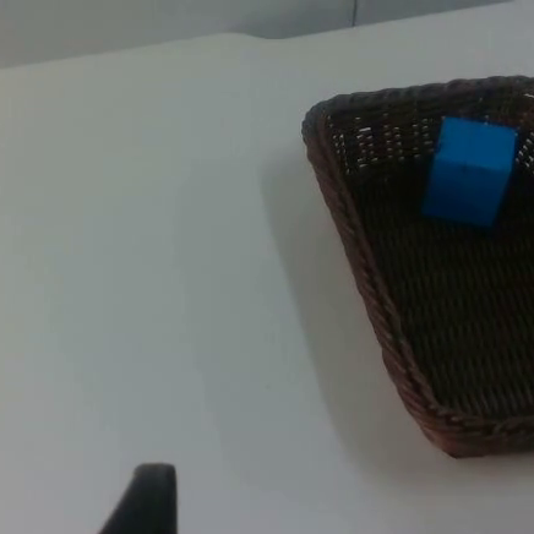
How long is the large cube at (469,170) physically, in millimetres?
71 mm.

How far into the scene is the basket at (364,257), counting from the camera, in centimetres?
45.0 cm.

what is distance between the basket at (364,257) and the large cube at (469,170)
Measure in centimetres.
11.3 cm.

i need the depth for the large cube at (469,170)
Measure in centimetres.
50.1 cm.

